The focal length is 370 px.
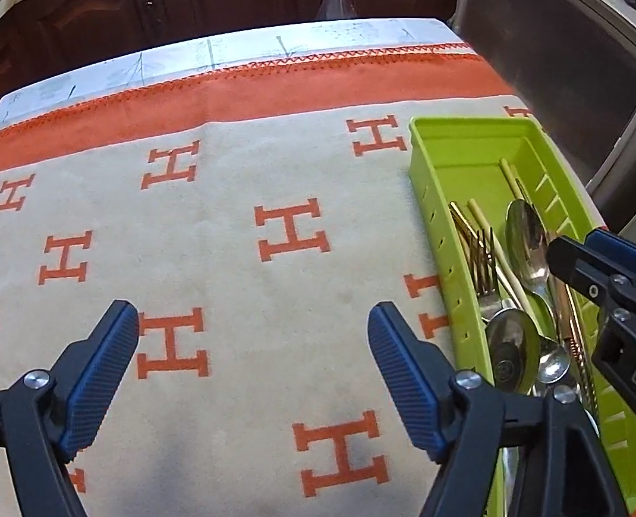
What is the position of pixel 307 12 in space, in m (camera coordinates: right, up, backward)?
(-0.004, 0.577, -0.729)

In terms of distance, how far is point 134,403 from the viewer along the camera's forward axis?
0.620ft

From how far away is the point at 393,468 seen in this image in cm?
17.9

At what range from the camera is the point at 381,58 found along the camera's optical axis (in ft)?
1.176

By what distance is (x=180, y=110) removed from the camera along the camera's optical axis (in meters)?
0.311

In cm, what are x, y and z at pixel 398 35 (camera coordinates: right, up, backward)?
(11.4, 27.5, -39.7)

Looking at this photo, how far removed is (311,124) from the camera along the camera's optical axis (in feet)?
0.996

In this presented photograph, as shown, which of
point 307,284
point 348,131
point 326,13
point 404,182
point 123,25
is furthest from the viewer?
point 326,13

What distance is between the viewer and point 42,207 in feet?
0.830

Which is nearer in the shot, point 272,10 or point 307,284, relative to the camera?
point 307,284

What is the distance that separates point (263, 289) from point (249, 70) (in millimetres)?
242

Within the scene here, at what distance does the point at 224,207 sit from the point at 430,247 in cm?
15.1

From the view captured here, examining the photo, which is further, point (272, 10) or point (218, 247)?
point (272, 10)

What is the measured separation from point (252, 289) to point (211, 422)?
0.088 meters

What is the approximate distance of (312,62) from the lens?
350 mm

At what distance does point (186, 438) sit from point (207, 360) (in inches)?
1.97

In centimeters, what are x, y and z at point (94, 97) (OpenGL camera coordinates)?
(-25.5, 18.1, -33.3)

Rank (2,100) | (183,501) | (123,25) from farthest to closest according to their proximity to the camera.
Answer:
(123,25) → (2,100) → (183,501)

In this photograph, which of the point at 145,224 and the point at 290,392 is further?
the point at 145,224

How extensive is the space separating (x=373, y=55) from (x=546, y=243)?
27.0cm

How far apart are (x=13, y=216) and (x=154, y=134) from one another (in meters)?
0.160

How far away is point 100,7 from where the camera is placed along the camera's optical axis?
0.556 m

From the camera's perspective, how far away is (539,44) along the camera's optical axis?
21.58 inches
